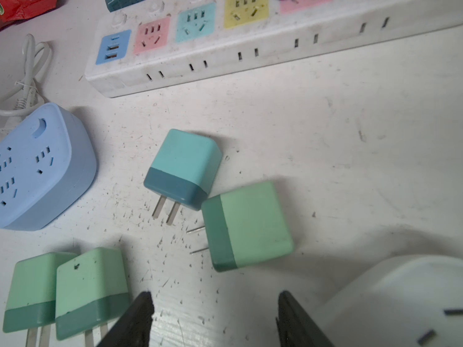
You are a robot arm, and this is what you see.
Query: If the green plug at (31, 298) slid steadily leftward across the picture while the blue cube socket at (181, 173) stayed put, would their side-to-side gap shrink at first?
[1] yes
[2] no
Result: 2
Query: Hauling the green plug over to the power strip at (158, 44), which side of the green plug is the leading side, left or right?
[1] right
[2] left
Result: 1
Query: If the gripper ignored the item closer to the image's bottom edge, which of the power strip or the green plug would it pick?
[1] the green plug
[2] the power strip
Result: 2
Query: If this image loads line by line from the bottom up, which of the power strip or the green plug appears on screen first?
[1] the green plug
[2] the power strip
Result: 1
